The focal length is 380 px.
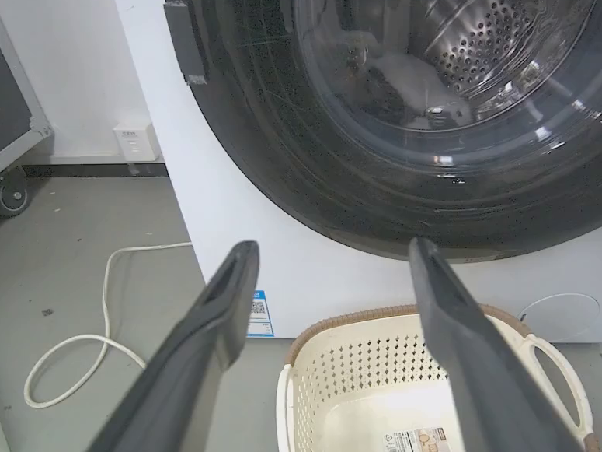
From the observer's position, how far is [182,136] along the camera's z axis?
40.1 cm

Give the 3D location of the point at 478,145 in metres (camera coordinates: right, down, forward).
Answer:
(0.188, -0.086, 0.389)

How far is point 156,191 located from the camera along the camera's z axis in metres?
1.063

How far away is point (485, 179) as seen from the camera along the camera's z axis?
36.8 cm

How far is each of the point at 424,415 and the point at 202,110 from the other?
474 mm

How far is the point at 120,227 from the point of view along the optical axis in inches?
37.45

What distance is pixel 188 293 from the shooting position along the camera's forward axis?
29.44 inches

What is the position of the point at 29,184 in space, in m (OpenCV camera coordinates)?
(-0.797, -0.121, 1.175)

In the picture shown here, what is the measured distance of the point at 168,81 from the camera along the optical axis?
36.3cm

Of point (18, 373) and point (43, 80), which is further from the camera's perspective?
point (43, 80)

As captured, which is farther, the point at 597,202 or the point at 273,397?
the point at 273,397

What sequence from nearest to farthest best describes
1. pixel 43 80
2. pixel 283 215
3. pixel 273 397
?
pixel 283 215 → pixel 273 397 → pixel 43 80

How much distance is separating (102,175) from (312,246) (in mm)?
922

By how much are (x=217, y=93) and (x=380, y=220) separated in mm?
199

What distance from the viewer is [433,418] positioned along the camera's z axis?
0.501m

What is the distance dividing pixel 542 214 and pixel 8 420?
2.557 ft

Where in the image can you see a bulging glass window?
(457, 58)

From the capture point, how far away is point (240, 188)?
0.433 metres

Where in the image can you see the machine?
(332, 247)
